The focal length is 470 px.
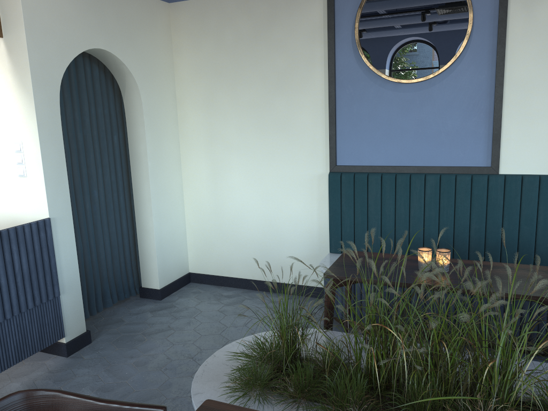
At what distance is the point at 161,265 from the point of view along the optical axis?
4391 mm

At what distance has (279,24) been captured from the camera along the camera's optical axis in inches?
157

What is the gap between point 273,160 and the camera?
4.23m

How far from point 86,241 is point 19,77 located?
4.67 feet

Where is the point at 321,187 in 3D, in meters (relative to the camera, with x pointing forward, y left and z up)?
(4.10, -0.41, 0.16)

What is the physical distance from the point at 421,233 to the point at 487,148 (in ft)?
2.63

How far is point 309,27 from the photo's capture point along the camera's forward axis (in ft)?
12.7

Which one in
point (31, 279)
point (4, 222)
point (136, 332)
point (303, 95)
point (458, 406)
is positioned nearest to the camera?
point (458, 406)

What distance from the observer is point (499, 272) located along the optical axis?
2605 millimetres

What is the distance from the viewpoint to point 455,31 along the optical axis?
346cm

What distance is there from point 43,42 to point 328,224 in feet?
8.39

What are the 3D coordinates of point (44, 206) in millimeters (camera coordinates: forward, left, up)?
(3213, 1552, -5)

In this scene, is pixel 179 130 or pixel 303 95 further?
pixel 179 130

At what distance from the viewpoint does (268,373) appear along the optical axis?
2.03 meters

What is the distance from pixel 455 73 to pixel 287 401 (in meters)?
2.71

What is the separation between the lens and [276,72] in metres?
4.06

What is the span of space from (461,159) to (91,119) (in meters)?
2.99

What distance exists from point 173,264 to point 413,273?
261cm

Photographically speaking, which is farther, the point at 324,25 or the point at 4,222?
the point at 324,25

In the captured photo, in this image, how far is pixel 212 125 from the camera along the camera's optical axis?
441cm

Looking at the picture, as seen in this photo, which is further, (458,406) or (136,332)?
(136,332)

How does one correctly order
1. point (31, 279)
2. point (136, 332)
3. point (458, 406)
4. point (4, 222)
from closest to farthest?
point (458, 406) → point (31, 279) → point (4, 222) → point (136, 332)

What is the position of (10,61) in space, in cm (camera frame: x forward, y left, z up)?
(308, 171, 94)
